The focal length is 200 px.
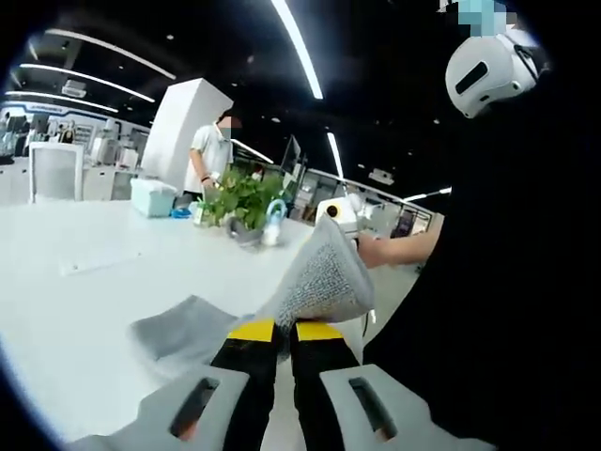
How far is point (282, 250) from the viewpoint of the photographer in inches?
34.70

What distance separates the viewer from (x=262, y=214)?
82.3cm

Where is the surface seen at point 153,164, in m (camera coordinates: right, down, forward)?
(-2.447, -1.124, 2.798)

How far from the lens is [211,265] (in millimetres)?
523

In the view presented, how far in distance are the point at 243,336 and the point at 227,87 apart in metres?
4.02

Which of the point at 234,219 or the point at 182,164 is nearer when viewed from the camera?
the point at 234,219

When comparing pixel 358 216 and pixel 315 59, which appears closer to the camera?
pixel 358 216

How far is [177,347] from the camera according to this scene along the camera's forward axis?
21.5 cm

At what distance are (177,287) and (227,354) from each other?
0.38 meters

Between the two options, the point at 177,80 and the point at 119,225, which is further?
the point at 177,80

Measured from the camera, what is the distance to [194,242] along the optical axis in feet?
2.10

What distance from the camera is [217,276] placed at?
0.48 meters

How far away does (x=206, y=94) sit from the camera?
2.69 m

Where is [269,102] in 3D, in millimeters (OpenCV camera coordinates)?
(-420, -2386, 3248)

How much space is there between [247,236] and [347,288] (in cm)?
71.0

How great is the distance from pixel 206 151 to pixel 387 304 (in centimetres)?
304.6

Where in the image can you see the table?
[84,292]

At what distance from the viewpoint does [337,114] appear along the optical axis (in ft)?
10.06
